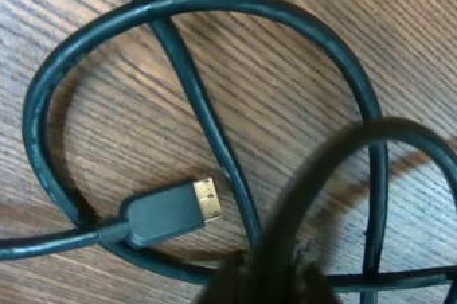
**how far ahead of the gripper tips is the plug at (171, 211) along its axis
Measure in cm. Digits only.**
2.9

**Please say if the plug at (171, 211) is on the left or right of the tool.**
left

